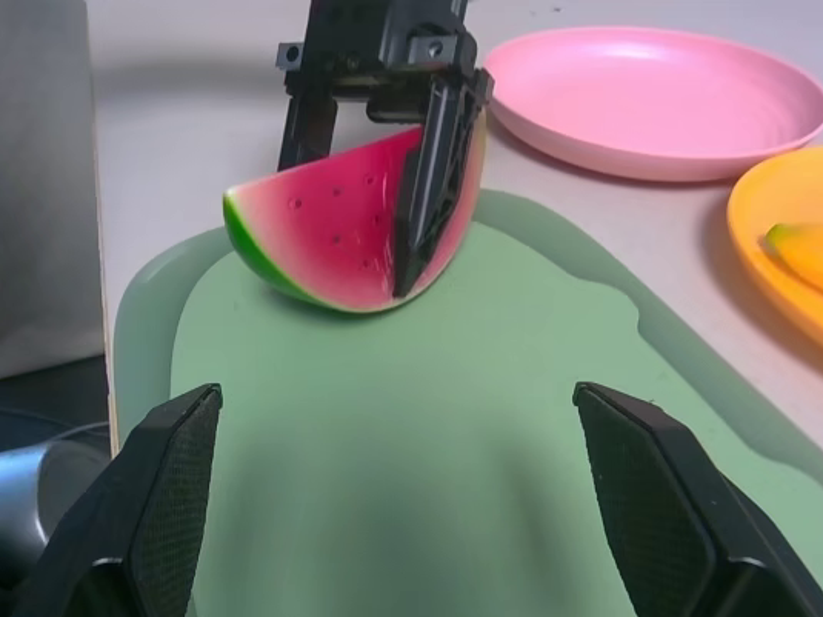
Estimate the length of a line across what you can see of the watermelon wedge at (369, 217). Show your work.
Real size ≈ 6.3 cm
Opposite edges: (348, 151), (398, 304)
Apparent size = √((398 − 348)² + (304 − 151)²) = 161 px
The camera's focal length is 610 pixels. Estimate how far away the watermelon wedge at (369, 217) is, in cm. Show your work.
Depth = focal length × real size / apparent size = 610 × 6.3 / 161 = 23.9 cm
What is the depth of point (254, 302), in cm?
25.9
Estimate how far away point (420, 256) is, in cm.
24.3
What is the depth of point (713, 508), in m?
0.084
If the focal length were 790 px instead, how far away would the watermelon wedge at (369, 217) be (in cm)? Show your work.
Depth = focal length × real size / apparent size = 790 × 6.3 / 161 = 30.9 cm
